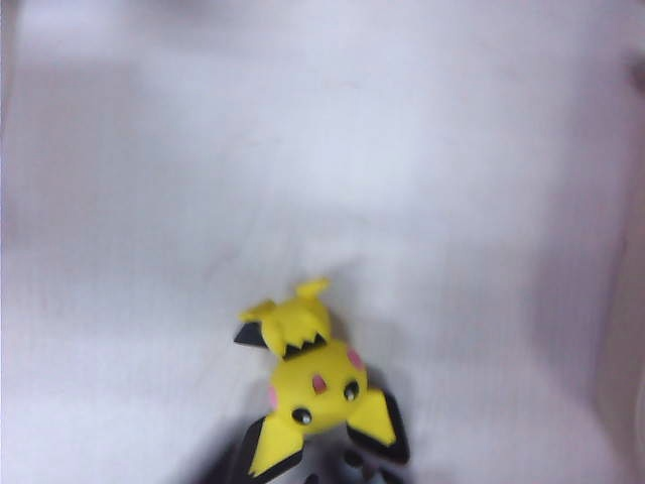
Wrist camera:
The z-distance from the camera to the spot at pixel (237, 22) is 0.19 metres.
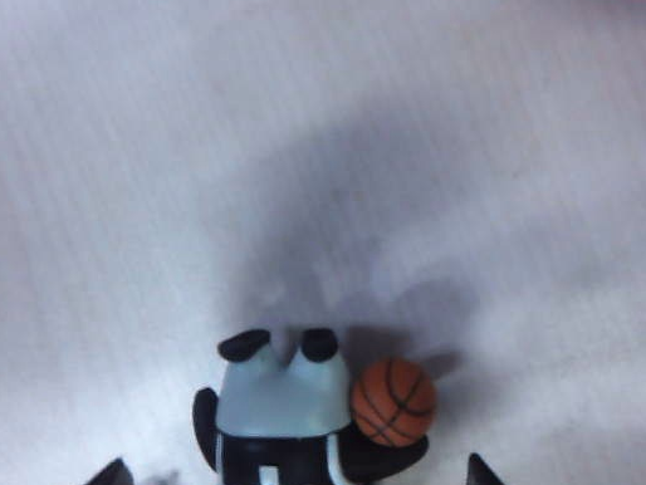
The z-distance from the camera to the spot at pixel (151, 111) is 0.11 metres.
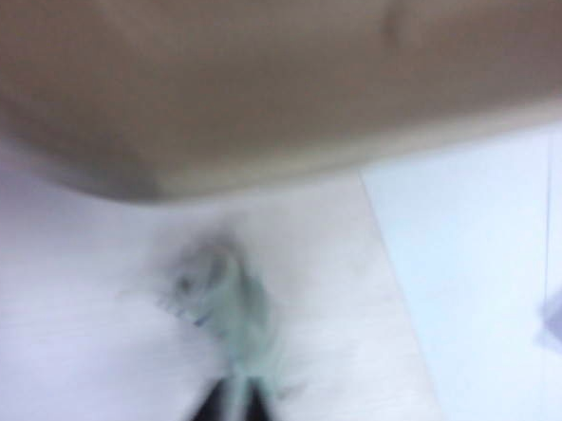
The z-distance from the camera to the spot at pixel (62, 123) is 0.11 metres.
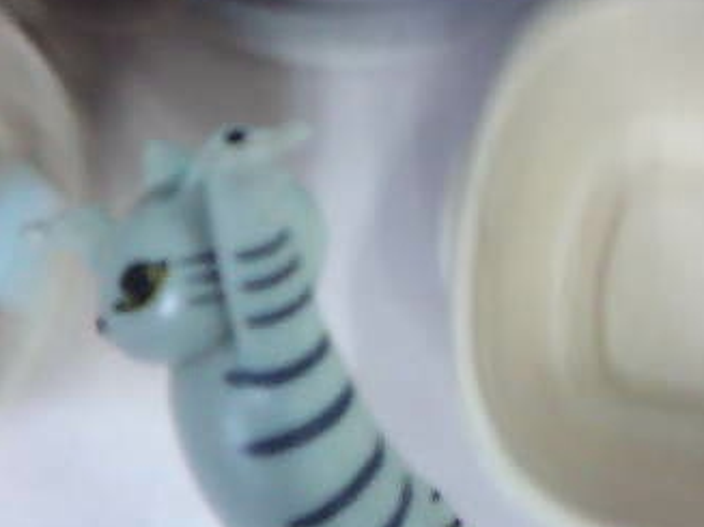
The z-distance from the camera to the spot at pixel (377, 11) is 0.25 metres.
